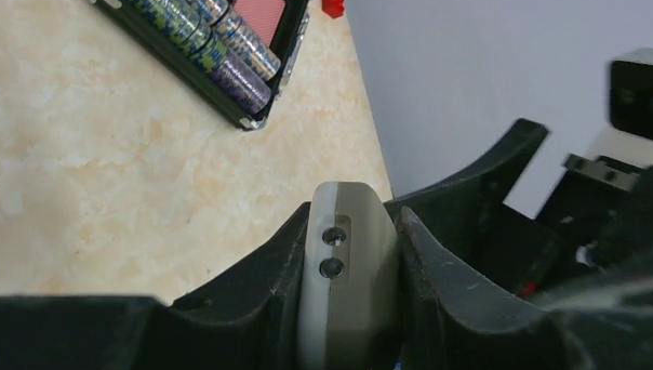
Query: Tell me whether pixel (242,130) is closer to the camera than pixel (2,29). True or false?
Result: false
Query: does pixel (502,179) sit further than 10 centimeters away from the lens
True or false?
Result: true
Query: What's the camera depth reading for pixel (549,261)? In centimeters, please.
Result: 24.0 centimeters
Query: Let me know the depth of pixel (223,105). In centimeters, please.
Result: 47.9 centimeters
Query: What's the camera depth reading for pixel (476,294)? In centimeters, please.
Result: 7.9 centimeters
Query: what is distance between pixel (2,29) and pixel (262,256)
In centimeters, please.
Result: 35.1 centimeters
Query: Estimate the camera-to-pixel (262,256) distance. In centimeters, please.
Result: 10.2 centimeters
